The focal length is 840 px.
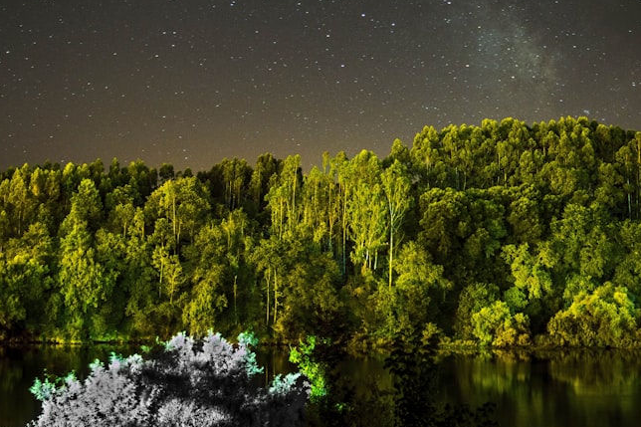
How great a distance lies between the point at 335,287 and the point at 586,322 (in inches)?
579

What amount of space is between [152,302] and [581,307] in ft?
78.0

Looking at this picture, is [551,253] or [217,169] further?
[217,169]

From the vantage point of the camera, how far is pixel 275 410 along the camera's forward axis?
11018 millimetres

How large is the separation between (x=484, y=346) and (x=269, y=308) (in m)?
13.0

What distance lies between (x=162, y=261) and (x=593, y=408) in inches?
1296

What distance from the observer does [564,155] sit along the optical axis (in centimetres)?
6190

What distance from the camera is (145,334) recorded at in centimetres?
4841

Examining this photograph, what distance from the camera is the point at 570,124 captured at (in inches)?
2703

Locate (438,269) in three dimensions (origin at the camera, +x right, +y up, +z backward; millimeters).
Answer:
(6583, -3105, -47069)

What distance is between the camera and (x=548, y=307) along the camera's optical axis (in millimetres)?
47478

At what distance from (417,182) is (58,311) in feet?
85.9

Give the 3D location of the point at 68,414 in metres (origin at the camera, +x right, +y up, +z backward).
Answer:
(-3.26, -2.60, -11.16)

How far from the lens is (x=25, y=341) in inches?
1851

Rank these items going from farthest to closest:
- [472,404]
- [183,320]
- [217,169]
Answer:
[217,169] > [183,320] > [472,404]

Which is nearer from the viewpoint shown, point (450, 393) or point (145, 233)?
point (450, 393)

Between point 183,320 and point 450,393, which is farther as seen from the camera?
point 183,320

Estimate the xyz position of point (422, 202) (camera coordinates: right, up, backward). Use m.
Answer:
(6.43, 0.69, -52.98)

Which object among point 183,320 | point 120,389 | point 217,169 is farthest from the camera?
point 217,169

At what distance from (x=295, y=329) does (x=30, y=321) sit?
15116mm

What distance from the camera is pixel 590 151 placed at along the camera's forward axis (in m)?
62.4

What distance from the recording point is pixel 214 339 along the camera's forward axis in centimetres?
1197

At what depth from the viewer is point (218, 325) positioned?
1914 inches
